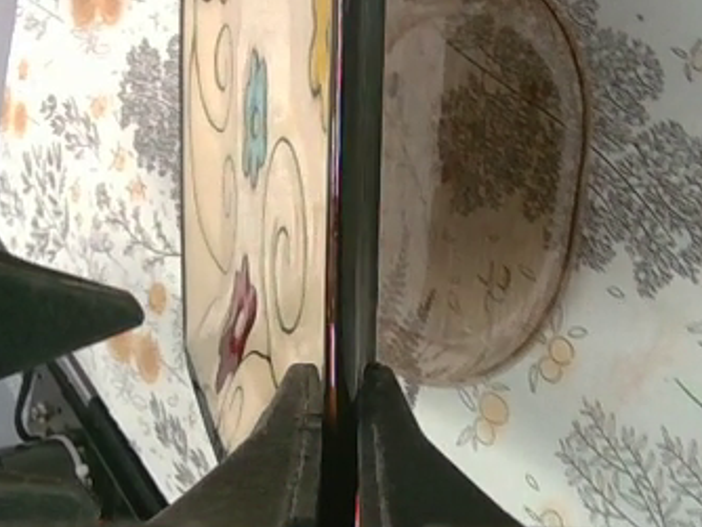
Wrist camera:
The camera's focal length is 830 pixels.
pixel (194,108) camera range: 262 millimetres
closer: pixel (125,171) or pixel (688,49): Pixel (688,49)
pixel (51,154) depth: 588 millimetres
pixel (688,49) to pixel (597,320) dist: 85 millimetres
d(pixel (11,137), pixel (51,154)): 85 millimetres
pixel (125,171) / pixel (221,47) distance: 292 millimetres
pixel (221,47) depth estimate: 230 millimetres
